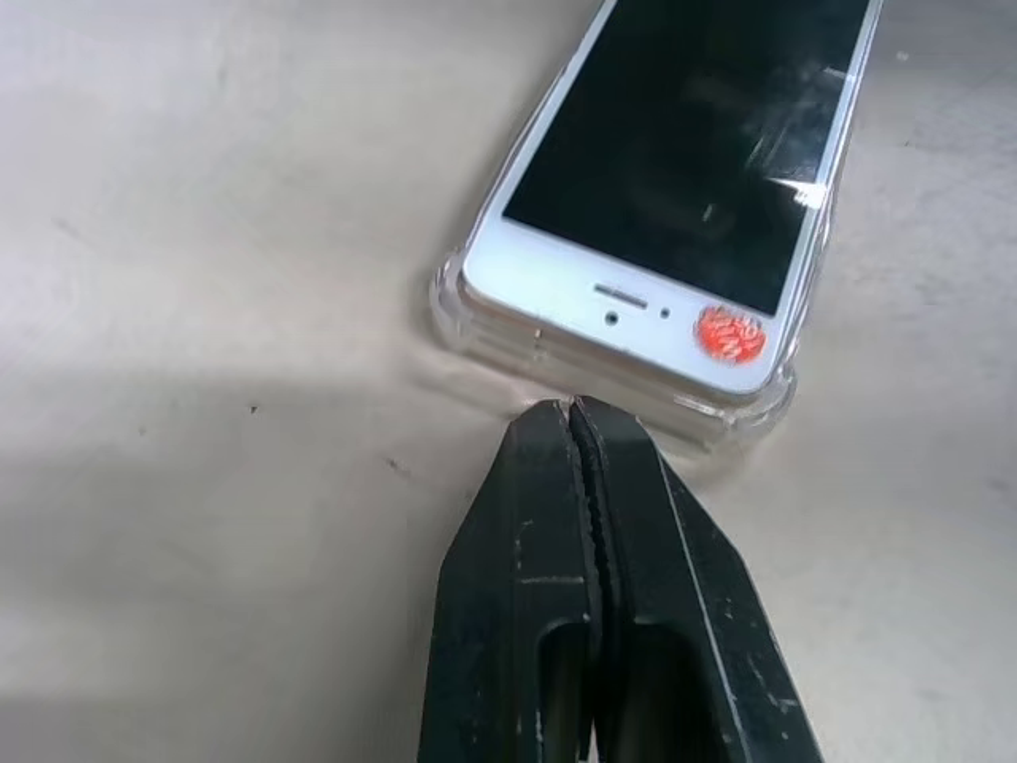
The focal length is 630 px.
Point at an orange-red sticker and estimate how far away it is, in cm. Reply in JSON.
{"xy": [733, 336], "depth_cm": 10.5}
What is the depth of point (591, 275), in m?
0.108
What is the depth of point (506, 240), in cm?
11.1
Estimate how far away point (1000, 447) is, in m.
0.105
